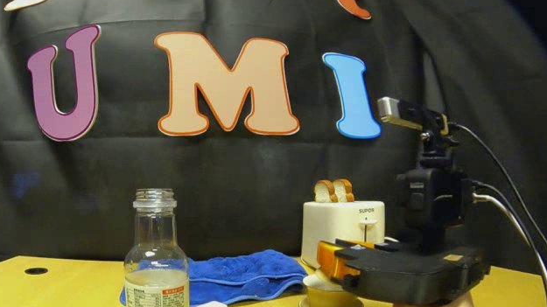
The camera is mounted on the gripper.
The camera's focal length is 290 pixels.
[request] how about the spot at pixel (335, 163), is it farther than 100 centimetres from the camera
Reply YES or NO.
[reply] NO.
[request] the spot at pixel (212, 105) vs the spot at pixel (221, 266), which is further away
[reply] spot at pixel (212, 105)
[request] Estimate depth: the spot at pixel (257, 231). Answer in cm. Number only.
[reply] 66
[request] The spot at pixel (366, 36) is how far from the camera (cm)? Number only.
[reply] 89
